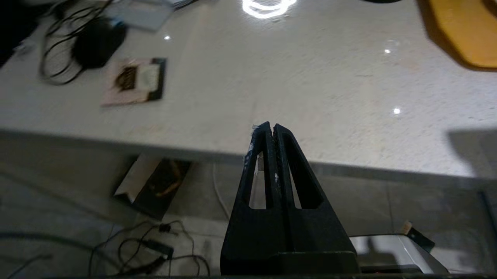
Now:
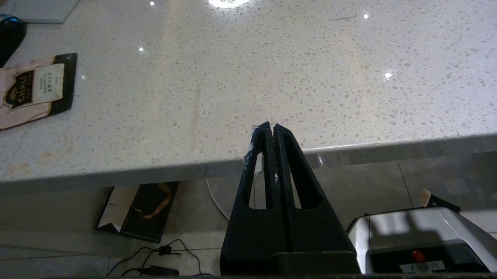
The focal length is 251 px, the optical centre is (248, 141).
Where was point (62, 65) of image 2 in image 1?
[157, 66]
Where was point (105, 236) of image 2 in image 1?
[117, 205]
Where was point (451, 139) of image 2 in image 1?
[414, 172]
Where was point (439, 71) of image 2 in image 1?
[418, 127]
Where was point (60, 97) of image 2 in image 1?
[155, 89]
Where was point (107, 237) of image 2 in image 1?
[119, 206]
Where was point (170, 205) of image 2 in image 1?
[177, 188]
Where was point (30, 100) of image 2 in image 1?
[133, 88]
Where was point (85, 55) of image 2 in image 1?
[173, 61]
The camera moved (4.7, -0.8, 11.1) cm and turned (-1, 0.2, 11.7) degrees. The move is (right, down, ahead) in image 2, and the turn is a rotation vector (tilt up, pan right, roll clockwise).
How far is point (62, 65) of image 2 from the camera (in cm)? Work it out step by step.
Match in image 1: (157, 66)
Lens distortion: small
With the camera's turn undone = (157, 66) rotated by (1, -0.2, -11.7) degrees = (142, 81)
Disparity in x = 142 − 62 = 80 px
Pixels from centre = 142 − 248 = -106 px
Depth = (focal length × move right − pixels from centre × move ahead) / disparity = (251 × 4.7 − (-106) × 11.1) / 80 = (1179.7 − (-1176.6)) / 80 = 2356.3 / 80 = 29.5 cm
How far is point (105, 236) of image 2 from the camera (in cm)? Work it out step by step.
Match in image 1: (117, 205)
Lens distortion: small
With the camera's turn undone = (117, 205) rotated by (1, -0.2, -11.7) degrees = (132, 226)
Disparity in x = 132 − 105 = 27 px
Pixels from centre = 132 − 248 = -116 px
Depth = (focal length × move right − pixels from centre × move ahead) / disparity = (251 × 4.7 − (-116) × 11.1) / 27 = (1179.7 − (-1287.6)) / 27 = 2467.3 / 27 = 91.4 cm
